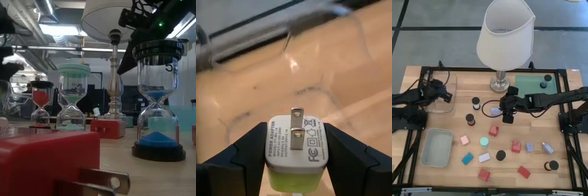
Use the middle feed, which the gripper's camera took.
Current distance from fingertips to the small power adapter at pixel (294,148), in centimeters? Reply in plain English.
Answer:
Right now, the small power adapter at pixel (294,148) is 2.4 cm from the gripper tips.
